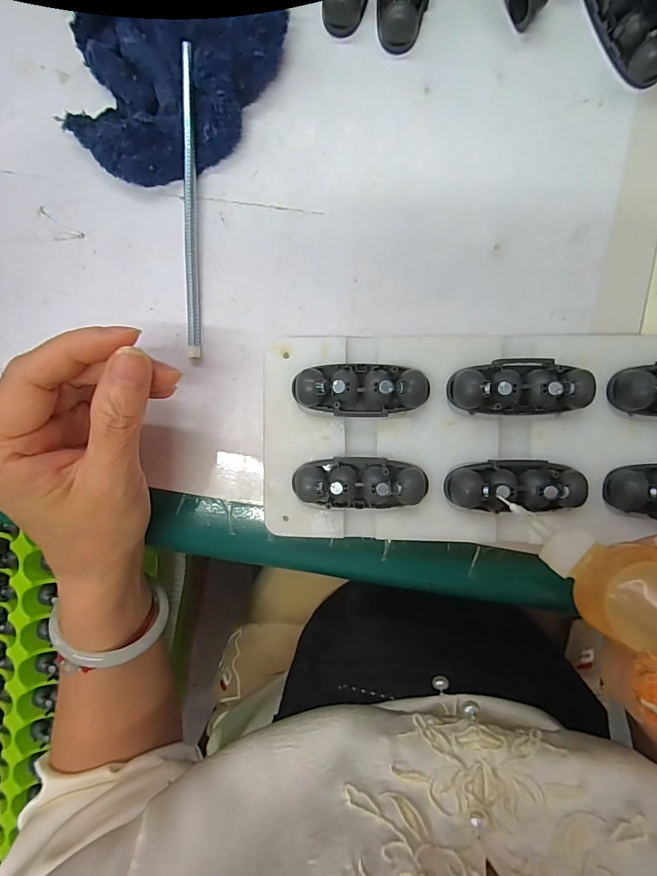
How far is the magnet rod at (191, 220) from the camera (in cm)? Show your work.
Edges: (185, 41), (195, 362)
True span ~ 16.6 cm
Apparent span = sqrt((195 - 185)**2 + (362 - 41)**2) = 321 px
Focal length ~ 430 px
Distance from the camera = focal length * true span / apparent span = 430 * 16.6 / 321 = 22.2 cm
